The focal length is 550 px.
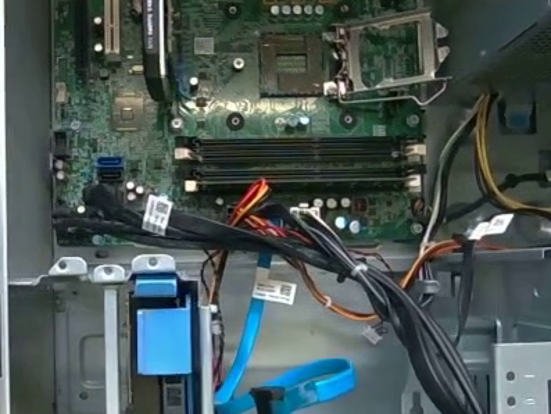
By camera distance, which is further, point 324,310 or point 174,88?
point 324,310

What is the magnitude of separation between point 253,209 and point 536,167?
21.8 cm

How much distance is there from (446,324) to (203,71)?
221mm

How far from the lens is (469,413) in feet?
0.844

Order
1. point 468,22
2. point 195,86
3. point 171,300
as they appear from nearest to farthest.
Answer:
point 171,300 → point 468,22 → point 195,86

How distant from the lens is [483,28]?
0.324 metres

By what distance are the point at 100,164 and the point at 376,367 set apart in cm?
23.0

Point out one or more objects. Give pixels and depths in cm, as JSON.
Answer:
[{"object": "green motherboard", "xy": [258, 53], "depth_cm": 37.6}, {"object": "disk", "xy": [160, 338], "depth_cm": 21.3}, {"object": "small dark plug", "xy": [269, 403], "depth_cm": 18.2}]

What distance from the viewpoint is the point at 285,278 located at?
32.4 centimetres

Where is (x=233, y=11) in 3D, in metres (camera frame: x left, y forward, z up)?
(0.029, 0.378, 0.130)

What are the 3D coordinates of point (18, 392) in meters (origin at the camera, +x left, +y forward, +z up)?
(0.135, 0.269, -0.097)

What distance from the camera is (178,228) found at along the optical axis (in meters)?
0.286

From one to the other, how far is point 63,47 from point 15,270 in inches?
6.58

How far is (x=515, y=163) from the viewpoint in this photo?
40.2 centimetres

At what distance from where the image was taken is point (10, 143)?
0.886ft

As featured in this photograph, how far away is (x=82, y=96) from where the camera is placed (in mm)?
357

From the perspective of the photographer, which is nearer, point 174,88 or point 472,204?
point 174,88

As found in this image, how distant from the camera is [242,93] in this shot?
14.66 inches
